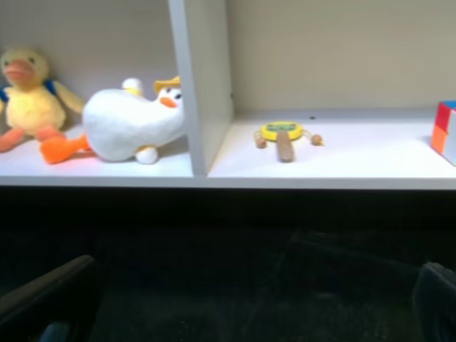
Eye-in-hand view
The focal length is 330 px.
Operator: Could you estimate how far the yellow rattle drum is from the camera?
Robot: The camera is 38.7 centimetres from the yellow rattle drum.
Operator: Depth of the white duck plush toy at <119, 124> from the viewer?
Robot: 32.5 centimetres or so.
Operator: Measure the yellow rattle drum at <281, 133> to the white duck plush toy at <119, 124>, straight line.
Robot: I get 17.5 centimetres.
